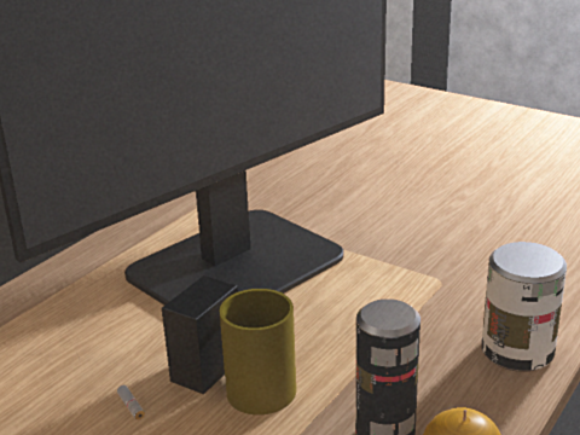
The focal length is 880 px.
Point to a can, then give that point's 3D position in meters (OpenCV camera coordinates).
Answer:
(387, 376), at (0.079, 0.130, 0.718)

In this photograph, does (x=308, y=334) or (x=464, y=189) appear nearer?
(x=308, y=334)

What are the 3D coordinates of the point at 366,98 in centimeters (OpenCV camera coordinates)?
(9.7, -15.0, 111.0)

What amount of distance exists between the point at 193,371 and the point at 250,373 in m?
0.070

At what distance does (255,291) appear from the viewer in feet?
2.720

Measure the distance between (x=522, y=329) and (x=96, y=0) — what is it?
19.54 inches

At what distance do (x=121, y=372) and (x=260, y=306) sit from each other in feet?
0.526

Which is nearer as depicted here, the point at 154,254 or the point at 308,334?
the point at 308,334

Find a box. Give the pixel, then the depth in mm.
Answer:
(196, 334), 813 mm

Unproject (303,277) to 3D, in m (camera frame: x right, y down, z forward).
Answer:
(0.016, 0.068, 1.010)

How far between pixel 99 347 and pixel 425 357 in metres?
0.333

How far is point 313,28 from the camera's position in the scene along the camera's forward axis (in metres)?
1.004

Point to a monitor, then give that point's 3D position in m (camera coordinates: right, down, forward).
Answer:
(170, 81), at (-0.118, -0.135, 0.890)

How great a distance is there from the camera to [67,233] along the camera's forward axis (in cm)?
86.5

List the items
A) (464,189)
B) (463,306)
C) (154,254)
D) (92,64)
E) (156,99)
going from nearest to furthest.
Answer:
(92,64), (156,99), (463,306), (154,254), (464,189)

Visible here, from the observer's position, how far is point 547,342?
843 millimetres

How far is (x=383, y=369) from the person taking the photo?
71.5 centimetres

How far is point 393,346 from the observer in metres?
0.703

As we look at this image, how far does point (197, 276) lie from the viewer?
1017mm

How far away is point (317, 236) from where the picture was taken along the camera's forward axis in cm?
108.9
